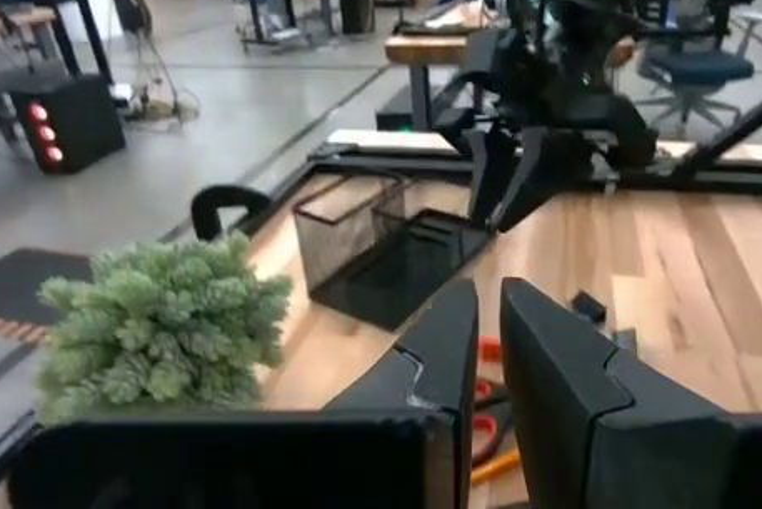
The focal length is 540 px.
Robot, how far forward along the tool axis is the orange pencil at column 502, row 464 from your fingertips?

Approximately 6.9 inches

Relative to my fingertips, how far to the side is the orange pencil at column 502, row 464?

Right by 0.9 inches

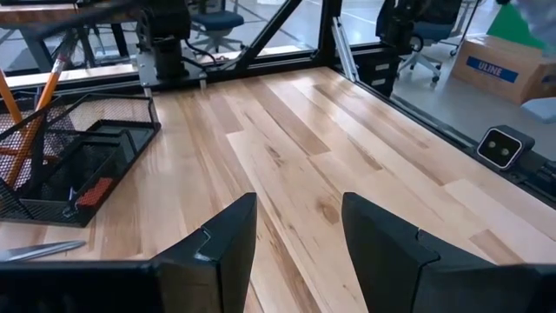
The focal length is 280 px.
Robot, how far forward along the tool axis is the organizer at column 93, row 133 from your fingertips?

Approximately 9.7 inches

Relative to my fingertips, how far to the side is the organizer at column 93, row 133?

Left by 9.7 inches

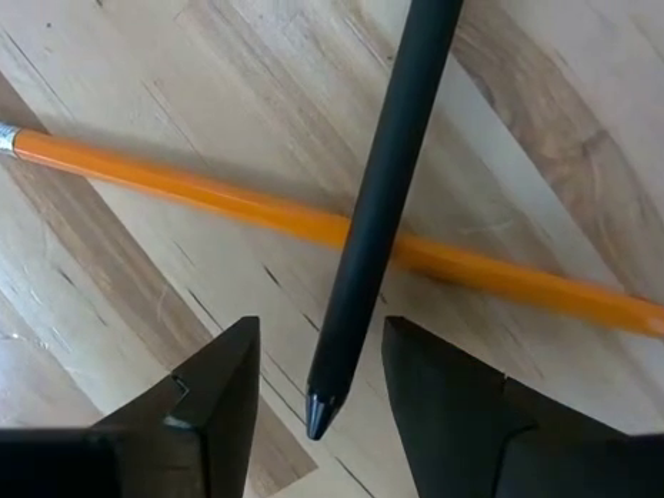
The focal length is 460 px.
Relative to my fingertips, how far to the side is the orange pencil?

Right by 2.1 inches

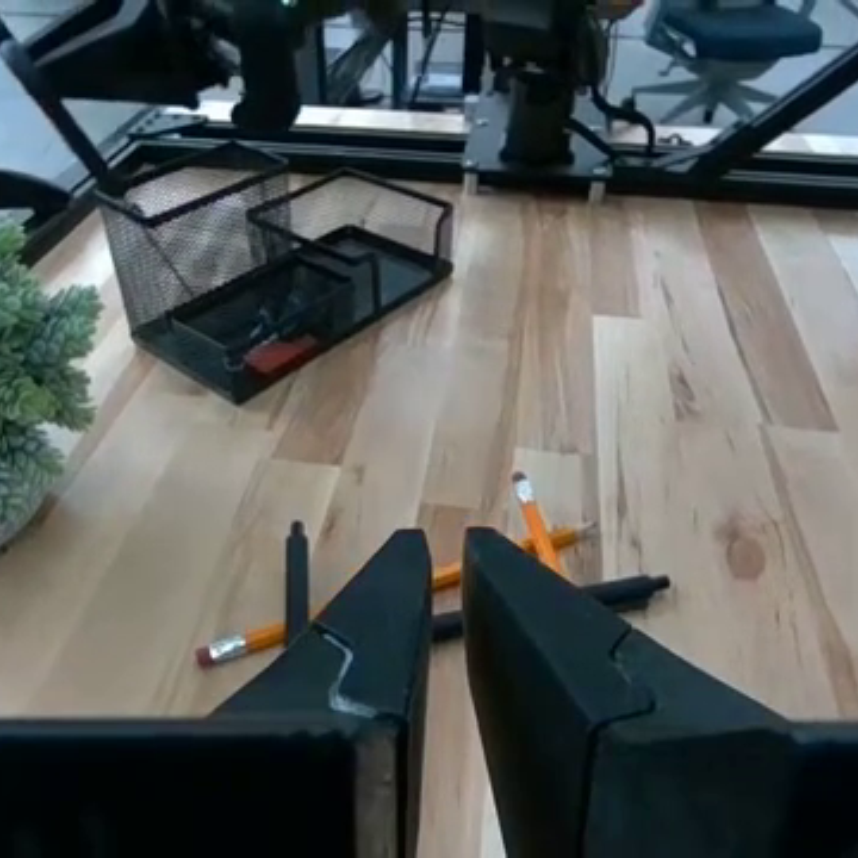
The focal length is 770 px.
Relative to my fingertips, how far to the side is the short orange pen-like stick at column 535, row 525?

Right by 2.2 inches

